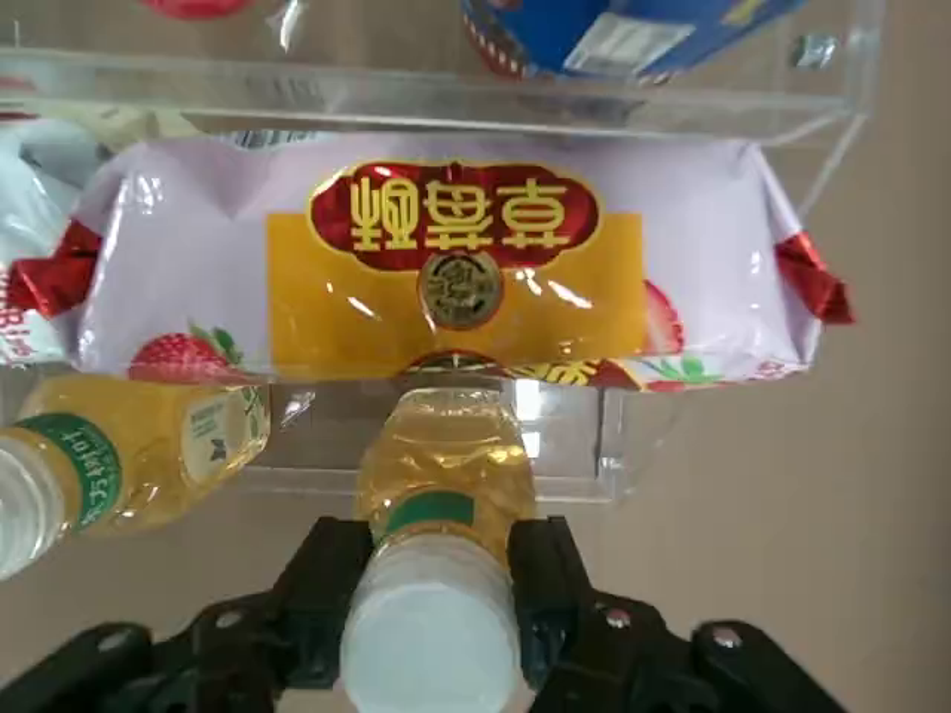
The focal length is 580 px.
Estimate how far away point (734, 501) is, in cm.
32.0
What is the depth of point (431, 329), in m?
0.125
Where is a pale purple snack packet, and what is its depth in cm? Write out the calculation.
Position in the image: (448, 260)
Opposite edges: (99, 253), (823, 267)
Size in the image = √((823 − 99)² + (267 − 253)²) = 724 px
Actual size ≈ 16.1 cm
Depth = focal length × actual size ÷ size in the image = 580 × 16.1 ÷ 724 = 12.9 cm
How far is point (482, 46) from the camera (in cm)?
13.3
